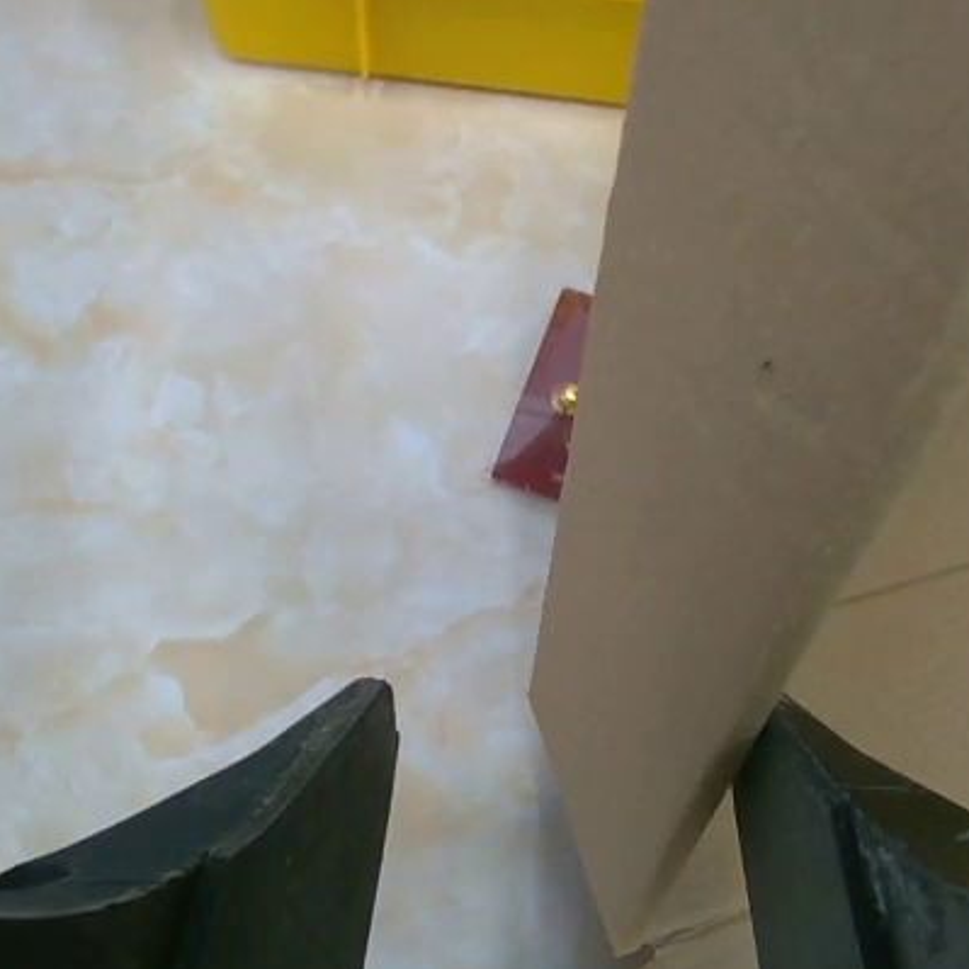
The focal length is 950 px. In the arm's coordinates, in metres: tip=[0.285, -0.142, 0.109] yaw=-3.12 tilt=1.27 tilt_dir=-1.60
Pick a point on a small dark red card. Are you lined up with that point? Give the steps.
Small dark red card: at (530, 465)
Where the gripper would land if lowered vertically: (499, 798)
Gap right in the picture ≈ 0.006 m
Gap up in the picture ≈ 0.090 m
Picture right, in the arm's axes = (cos(yaw), sin(yaw)) = (cos(-3.12), sin(-3.12)) = (-1.000, -0.022)
Picture up, in the arm's axes = (-sin(yaw), cos(yaw)) = (0.022, -1.000)
Move = gap right * picture right + gap up * picture up = 0.006 * (-1.000, -0.022) + 0.090 * (0.022, -1.000) = (-0.004, -0.090) m
Target = tip + move = (0.285, -0.142) + (-0.004, -0.090) = (0.281, -0.232) m
Length of the move = sqrt((-0.004)^2 + (-0.090)^2) = 0.090 m
Lined up (within 0.02 m)? 0.090 >= 0.02, so no
